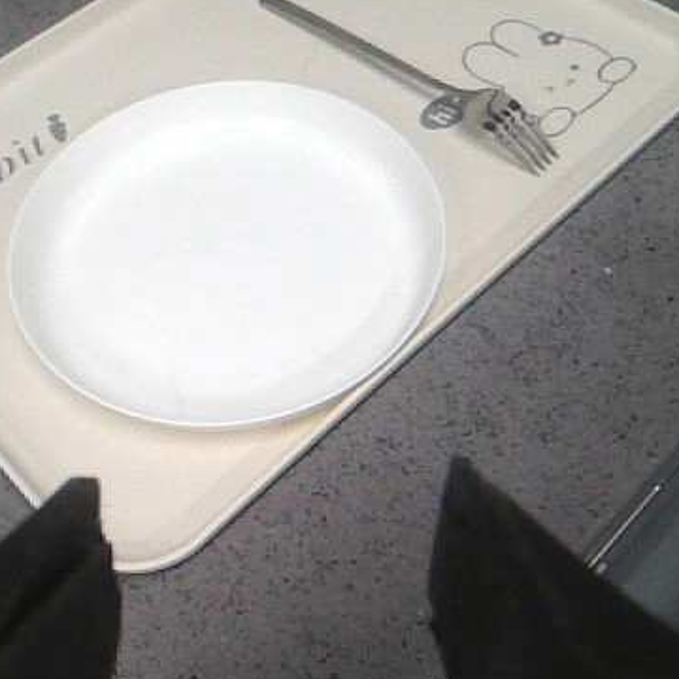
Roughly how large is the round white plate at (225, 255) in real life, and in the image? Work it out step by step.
True size ≈ 18.1 cm
Edge pixels: (10, 253), (442, 253)
Size in pixels = 442 - 10 = 432 px
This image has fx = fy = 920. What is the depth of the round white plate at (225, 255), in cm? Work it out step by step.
Depth = focal length * true size / size in pixels = 920 * 18.1 / 432 = 38.5 cm
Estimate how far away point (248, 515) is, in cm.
34.0
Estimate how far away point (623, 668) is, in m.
0.077
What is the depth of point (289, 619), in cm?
31.8
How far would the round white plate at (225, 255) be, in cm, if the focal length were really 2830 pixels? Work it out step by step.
Depth = focal length * true size / size in pixels = 2830 * 18.1 / 432 = 118.6 cm
